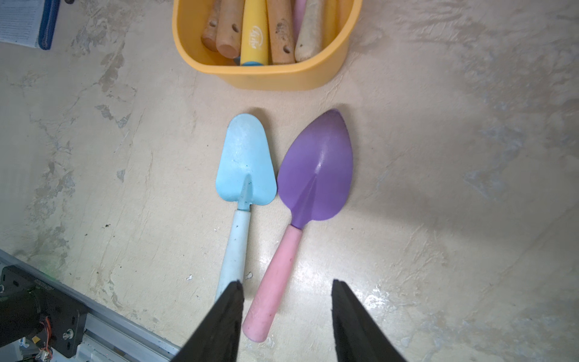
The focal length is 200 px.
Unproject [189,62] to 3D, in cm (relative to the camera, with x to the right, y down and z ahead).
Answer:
(-8.6, -9.7, 18.2)

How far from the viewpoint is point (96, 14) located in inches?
12.41

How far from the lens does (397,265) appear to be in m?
0.191

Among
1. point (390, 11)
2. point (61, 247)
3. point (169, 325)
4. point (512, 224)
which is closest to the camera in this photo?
point (512, 224)

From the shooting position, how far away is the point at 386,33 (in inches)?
7.86

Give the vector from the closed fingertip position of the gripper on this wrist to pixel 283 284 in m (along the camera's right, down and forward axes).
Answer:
(-0.003, 0.046, 0.104)

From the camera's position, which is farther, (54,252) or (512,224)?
(54,252)

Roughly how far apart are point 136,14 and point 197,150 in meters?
0.216

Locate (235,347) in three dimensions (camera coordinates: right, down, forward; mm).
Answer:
(-21, 65, 85)

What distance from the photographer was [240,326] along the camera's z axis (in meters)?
0.092

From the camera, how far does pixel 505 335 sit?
168 mm

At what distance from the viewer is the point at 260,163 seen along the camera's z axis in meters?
0.225

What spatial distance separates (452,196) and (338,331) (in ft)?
0.539

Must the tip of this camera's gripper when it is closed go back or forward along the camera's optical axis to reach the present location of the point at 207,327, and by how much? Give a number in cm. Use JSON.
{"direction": "back", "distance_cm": 2.8}

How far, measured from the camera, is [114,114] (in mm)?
300

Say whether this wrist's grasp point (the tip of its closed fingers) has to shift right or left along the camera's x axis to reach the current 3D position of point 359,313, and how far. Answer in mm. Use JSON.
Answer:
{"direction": "right", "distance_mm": 26}

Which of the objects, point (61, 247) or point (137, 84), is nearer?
point (137, 84)

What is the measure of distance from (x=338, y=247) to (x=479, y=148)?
149mm

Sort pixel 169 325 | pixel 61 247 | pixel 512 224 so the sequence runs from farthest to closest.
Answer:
pixel 61 247, pixel 169 325, pixel 512 224

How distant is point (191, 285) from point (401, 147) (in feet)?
0.919

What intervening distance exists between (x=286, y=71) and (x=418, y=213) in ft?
0.540

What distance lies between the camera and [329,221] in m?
0.210

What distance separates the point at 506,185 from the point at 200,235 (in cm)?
30.9

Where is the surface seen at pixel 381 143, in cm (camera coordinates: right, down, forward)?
(9.4, -3.3, 19.8)

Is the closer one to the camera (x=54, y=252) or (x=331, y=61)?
(x=331, y=61)

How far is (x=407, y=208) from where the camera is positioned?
19.0cm

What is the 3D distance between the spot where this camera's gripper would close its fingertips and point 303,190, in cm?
12.6
